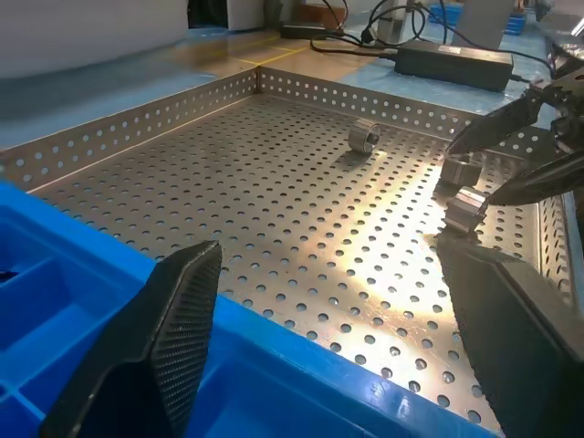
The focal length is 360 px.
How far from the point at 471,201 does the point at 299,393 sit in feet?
0.73

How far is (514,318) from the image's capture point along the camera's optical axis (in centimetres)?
6.9

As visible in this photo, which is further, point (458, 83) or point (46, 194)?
point (458, 83)

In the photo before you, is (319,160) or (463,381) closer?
(463,381)

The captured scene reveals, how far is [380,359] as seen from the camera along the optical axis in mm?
202

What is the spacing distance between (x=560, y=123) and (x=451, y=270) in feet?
0.79

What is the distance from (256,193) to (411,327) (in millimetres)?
176

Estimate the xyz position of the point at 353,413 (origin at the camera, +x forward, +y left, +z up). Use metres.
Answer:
(0.122, -0.021, -0.066)

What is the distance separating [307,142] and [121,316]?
0.38m

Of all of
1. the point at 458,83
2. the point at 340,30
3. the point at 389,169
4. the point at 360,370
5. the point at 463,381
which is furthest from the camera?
the point at 340,30

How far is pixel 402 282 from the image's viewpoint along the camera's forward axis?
0.822 feet

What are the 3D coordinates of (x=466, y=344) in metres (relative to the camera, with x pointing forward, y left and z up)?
(0.086, -0.042, -0.029)

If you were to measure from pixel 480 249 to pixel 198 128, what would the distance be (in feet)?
1.36

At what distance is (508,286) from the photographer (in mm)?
72

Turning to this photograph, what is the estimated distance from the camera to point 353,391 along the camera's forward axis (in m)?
0.12

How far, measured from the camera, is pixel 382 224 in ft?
1.01

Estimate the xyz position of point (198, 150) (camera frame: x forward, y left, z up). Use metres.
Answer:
(0.395, 0.103, 0.080)

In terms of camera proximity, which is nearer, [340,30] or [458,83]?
[458,83]

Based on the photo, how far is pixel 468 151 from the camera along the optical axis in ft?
1.10

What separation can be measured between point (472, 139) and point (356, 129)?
0.12 metres

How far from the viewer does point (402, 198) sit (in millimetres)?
340

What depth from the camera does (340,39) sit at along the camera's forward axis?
0.92m

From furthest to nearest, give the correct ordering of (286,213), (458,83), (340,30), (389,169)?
(340,30) > (458,83) > (389,169) > (286,213)
